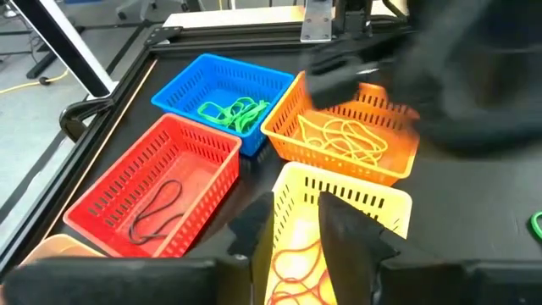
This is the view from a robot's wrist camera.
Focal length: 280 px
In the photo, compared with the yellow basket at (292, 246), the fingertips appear higher.
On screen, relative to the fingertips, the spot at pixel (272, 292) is lower.
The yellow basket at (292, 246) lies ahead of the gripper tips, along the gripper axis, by 12.3 cm.
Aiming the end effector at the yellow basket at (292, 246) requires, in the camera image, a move down.
